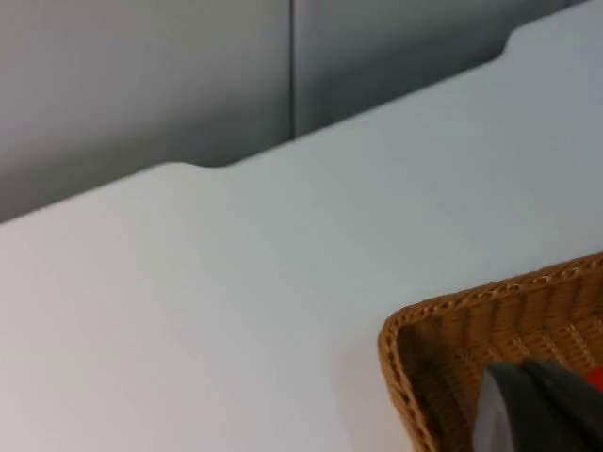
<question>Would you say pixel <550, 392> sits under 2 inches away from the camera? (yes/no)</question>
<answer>No</answer>
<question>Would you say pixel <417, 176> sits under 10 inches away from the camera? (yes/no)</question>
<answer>No</answer>
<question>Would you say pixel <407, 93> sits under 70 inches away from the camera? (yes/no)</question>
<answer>Yes</answer>
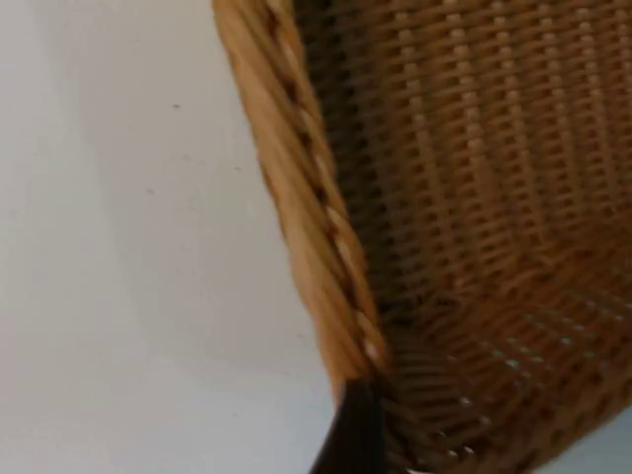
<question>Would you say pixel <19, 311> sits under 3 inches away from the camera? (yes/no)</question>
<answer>No</answer>
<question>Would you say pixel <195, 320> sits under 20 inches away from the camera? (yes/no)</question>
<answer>Yes</answer>
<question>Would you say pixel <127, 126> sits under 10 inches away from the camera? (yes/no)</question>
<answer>Yes</answer>
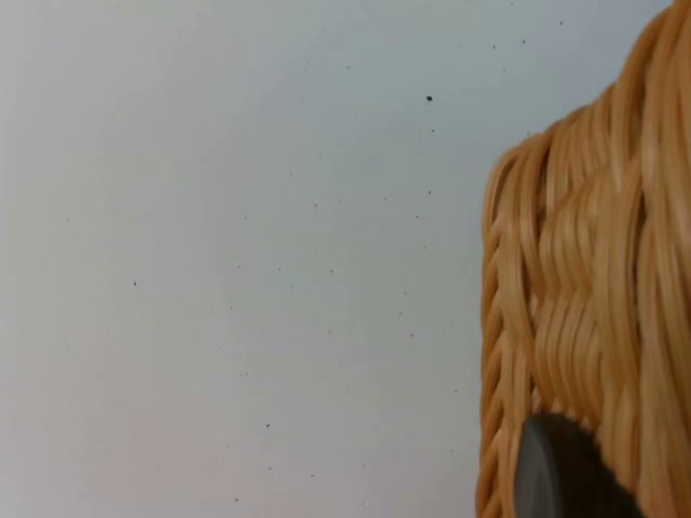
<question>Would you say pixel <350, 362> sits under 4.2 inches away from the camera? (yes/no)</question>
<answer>No</answer>
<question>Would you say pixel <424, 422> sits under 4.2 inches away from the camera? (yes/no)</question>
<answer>No</answer>
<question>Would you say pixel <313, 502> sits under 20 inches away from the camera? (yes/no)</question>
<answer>Yes</answer>
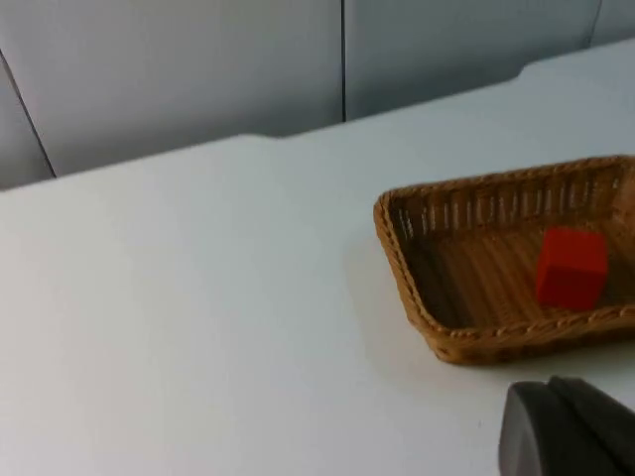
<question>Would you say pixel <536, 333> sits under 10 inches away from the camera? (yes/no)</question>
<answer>No</answer>
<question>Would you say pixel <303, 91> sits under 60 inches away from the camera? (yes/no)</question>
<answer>Yes</answer>
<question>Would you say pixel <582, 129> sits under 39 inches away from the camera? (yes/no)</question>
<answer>Yes</answer>
